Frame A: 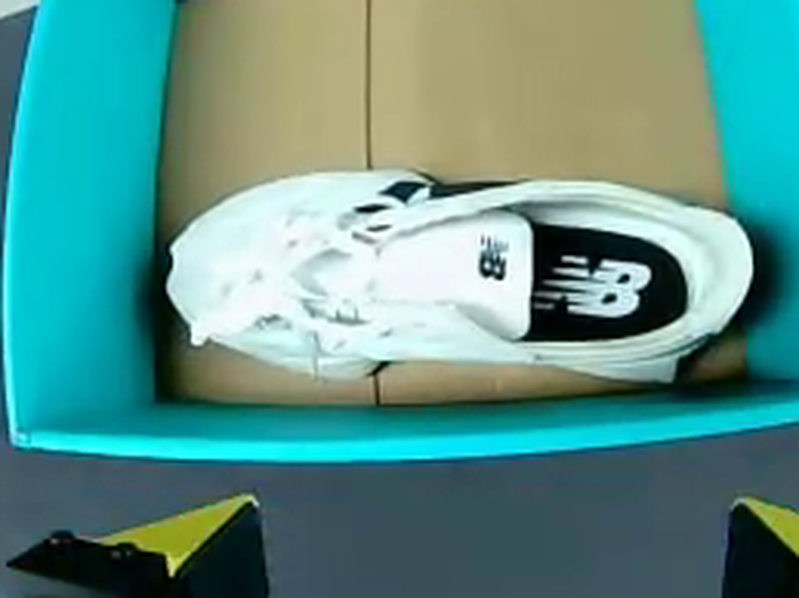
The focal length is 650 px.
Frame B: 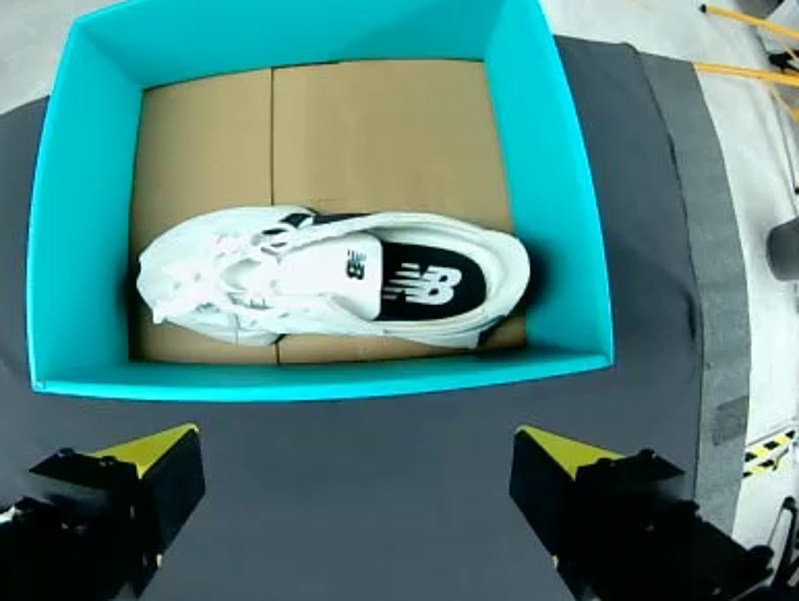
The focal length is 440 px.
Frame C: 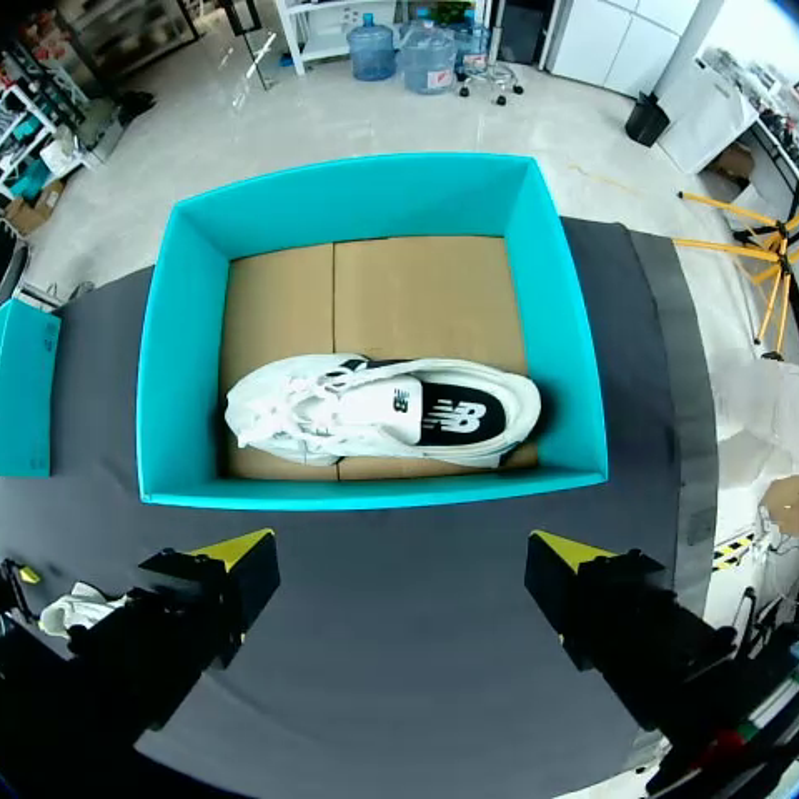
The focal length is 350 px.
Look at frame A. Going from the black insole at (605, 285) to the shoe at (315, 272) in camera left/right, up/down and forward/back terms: 13 cm to the left, 1 cm up and 3 cm back.
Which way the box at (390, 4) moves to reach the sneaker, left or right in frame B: left.
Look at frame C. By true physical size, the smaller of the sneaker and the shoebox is the sneaker.
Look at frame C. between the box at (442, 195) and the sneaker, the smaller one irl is the sneaker.
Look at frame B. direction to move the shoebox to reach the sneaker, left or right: left
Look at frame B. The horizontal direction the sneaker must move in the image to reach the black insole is right.
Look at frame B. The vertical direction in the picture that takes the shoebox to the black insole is down.
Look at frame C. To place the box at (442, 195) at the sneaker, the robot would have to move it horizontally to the left in the image.
